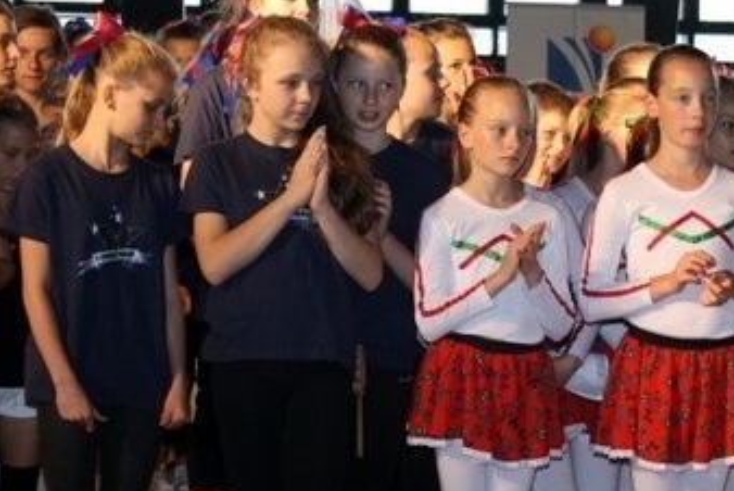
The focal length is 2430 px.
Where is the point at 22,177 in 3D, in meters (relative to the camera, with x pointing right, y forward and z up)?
(-0.88, 6.33, 0.18)

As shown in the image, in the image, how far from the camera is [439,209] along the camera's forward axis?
20.7 feet

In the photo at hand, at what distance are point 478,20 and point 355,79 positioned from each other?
17.8 m

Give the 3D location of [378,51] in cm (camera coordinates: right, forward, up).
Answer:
(3, 635, 51)

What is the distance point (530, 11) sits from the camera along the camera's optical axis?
1366 centimetres

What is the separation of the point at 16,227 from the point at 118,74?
47 cm

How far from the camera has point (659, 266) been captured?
20.5 feet

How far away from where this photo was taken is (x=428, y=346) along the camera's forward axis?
21.1 feet

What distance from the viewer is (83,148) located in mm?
6369

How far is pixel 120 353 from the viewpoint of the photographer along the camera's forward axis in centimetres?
623

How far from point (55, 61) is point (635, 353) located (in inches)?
104

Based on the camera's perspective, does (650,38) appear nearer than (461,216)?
No

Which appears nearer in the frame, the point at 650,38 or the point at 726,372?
the point at 726,372

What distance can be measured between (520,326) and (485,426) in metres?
0.28

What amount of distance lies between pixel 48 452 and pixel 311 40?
1.26m

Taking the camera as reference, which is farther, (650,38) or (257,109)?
(650,38)

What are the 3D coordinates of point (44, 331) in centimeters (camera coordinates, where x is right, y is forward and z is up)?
(-81, 619, -22)

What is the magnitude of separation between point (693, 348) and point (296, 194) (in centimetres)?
111

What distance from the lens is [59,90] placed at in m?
8.11

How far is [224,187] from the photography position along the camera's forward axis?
616 cm

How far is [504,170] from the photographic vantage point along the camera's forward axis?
20.6ft
